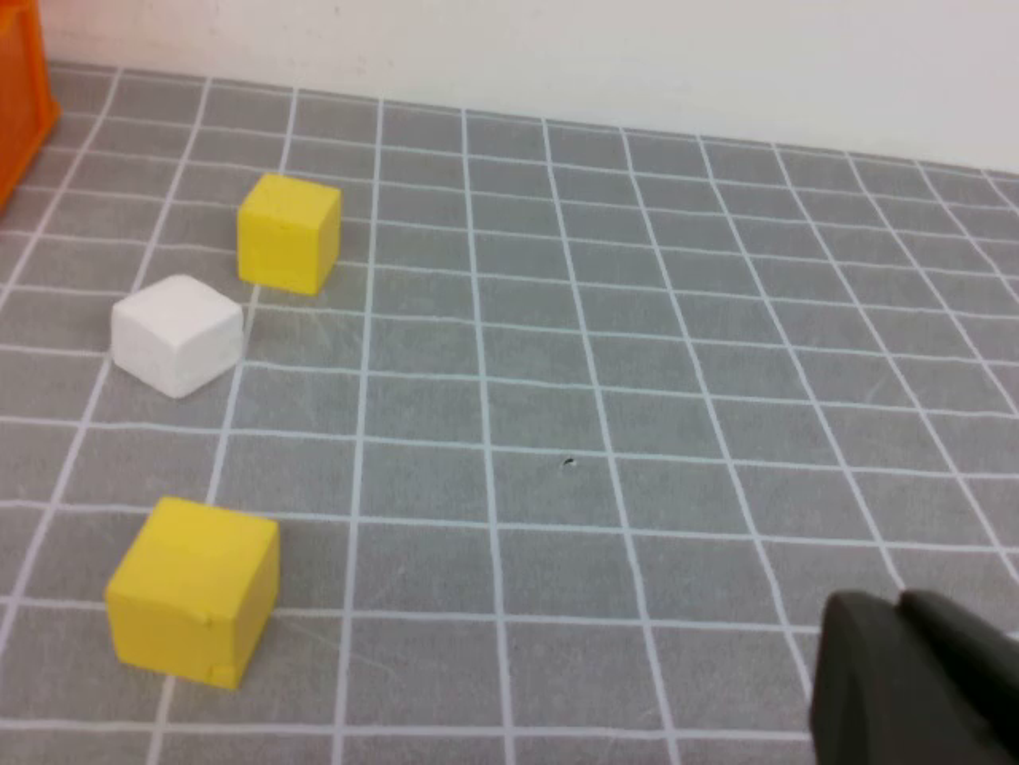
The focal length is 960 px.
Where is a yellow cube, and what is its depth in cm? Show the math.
Location: (193, 590)
Edges: (171, 673), (212, 507)
Apparent size = √((212 − 171)² + (673 − 507)²) = 171 px
Actual size ≈ 5.2 cm
Depth = focal length × actual size / apparent size = 960 × 5.2 / 171 = 29.2 cm
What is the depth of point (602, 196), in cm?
58.6
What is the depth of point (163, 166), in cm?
53.3
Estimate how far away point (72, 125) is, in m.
0.549
